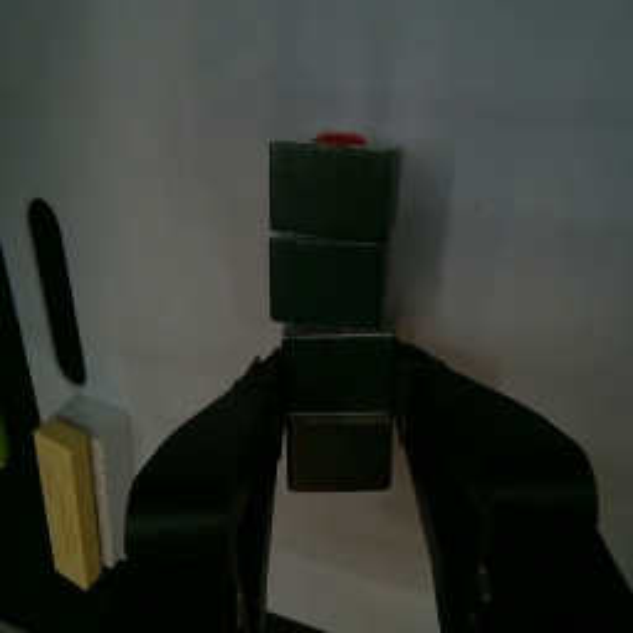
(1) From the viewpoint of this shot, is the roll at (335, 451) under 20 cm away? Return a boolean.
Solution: true
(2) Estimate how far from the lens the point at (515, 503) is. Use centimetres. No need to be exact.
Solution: 7 cm
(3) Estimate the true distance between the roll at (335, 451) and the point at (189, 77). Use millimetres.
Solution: 127 mm
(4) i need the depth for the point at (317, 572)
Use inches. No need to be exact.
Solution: 8 in
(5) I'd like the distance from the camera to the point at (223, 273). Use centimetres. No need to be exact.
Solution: 18 cm
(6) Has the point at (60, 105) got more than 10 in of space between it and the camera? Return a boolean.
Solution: false
